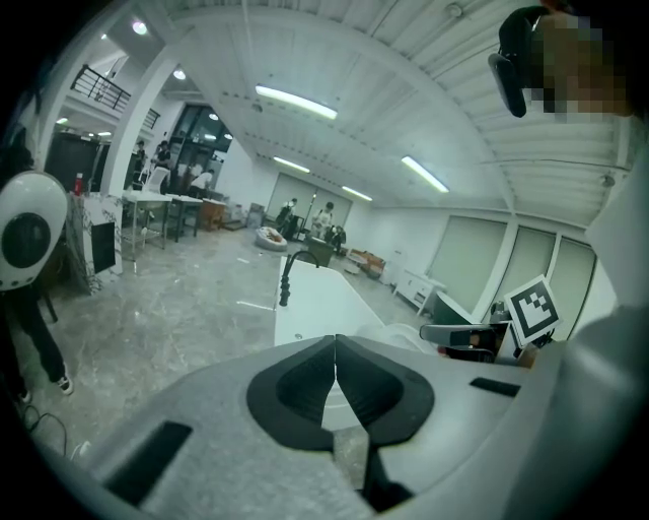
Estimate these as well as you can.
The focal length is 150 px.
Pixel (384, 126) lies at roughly 190.4 cm from the camera.
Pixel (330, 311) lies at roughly 161.8 cm from the camera.
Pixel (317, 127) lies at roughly 253.5 cm from the camera.
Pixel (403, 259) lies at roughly 446.2 cm from the camera.
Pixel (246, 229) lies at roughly 522.2 cm from the camera.
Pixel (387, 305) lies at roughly 306.4 cm from the camera.
